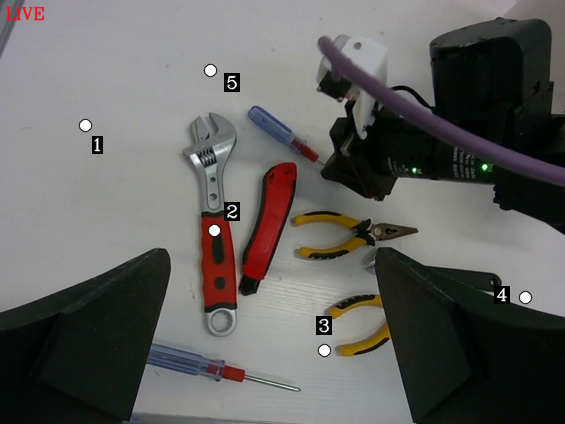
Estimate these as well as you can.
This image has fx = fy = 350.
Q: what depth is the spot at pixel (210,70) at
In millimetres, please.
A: 441 mm.
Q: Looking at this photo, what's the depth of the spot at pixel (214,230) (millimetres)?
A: 372 mm.
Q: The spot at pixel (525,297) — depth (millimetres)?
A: 453 mm.
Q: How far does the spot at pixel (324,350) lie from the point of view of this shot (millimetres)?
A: 377 mm.
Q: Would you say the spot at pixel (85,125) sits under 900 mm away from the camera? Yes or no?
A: Yes.
